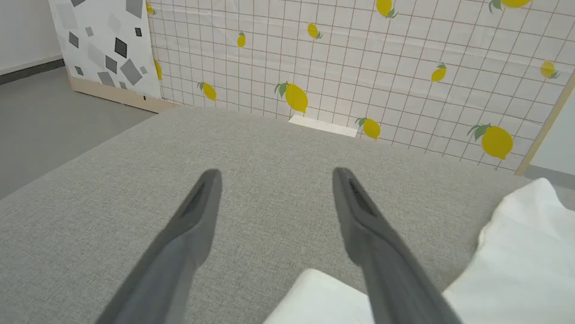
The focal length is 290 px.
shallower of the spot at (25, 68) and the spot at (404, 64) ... The spot at (404, 64).
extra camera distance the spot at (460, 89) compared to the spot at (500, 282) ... 578 millimeters.
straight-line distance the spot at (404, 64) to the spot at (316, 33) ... 263 millimeters.
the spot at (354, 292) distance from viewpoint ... 214 millimeters.
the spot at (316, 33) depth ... 854 millimeters.
